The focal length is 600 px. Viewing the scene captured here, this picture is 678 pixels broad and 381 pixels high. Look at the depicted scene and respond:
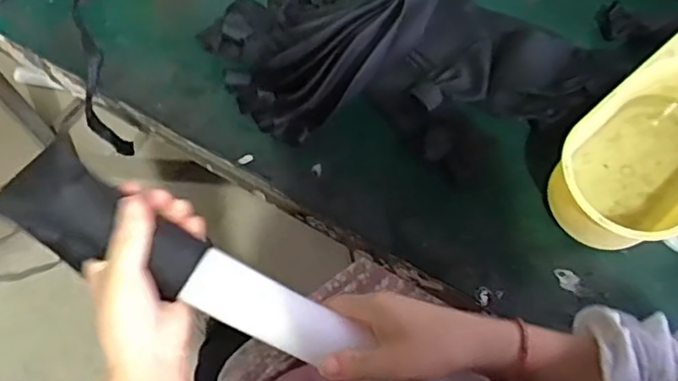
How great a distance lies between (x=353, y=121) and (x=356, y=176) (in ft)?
0.22

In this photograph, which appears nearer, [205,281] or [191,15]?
[205,281]

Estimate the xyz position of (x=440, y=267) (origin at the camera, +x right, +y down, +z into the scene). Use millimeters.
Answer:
(113, 86, 676)

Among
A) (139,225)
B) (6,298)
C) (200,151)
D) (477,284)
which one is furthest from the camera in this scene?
(6,298)

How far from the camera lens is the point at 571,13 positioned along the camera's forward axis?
82.4 cm

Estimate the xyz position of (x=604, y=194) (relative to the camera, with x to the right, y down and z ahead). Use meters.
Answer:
(0.301, 0.005, 0.697)

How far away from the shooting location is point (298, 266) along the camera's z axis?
4.483 feet

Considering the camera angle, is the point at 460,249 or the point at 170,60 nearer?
the point at 460,249

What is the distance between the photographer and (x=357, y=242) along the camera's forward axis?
71.0 centimetres

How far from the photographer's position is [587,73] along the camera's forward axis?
715 mm

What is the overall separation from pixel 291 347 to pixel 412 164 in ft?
1.06

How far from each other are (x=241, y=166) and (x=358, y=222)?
0.509ft

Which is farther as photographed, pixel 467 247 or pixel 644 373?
pixel 467 247

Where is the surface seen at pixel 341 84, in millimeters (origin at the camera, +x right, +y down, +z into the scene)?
(3, -125, 701)

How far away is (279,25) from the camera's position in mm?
735

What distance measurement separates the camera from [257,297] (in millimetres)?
447

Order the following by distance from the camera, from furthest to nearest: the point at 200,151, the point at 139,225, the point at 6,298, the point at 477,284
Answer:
the point at 6,298, the point at 200,151, the point at 477,284, the point at 139,225

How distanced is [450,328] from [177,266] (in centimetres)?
20.5

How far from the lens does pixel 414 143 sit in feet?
2.34

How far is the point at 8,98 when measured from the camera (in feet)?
3.87

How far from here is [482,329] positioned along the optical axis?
44.2 cm

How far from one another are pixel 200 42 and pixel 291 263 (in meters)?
0.71

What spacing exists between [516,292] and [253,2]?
0.48 m
